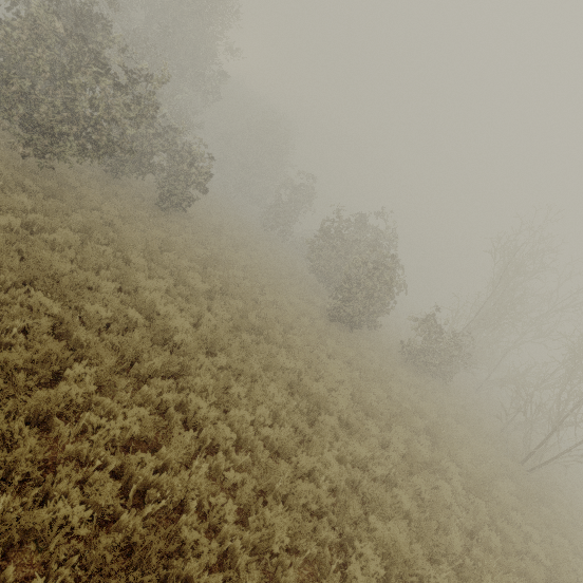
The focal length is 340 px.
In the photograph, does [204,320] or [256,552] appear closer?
[256,552]

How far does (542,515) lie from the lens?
36.7 ft

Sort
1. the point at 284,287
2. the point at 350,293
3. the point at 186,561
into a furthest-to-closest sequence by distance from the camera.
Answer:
the point at 284,287 → the point at 350,293 → the point at 186,561

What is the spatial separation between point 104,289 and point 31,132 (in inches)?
284

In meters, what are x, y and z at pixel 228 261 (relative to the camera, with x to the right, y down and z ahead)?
(-3.16, -1.55, 17.12)

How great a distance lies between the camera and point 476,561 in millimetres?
7597

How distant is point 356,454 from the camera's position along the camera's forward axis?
8006 mm

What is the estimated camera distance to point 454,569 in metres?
7.28

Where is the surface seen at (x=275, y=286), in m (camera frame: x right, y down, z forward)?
(-0.83, -0.27, 17.48)

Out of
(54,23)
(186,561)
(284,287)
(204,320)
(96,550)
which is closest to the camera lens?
(96,550)

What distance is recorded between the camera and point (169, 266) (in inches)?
473

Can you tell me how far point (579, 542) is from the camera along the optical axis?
10.8 m

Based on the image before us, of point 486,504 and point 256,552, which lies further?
point 486,504

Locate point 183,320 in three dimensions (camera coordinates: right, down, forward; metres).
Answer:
(-2.70, 0.71, 8.51)

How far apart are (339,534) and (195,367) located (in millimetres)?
4325

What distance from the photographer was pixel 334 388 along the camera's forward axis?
10481mm

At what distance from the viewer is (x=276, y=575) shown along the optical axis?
4.82 meters

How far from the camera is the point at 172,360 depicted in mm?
7079

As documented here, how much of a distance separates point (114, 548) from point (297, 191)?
31848 millimetres

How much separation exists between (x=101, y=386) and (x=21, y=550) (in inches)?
106

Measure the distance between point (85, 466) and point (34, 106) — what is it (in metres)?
12.1

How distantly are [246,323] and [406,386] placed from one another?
977cm

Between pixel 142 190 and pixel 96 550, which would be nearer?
pixel 96 550
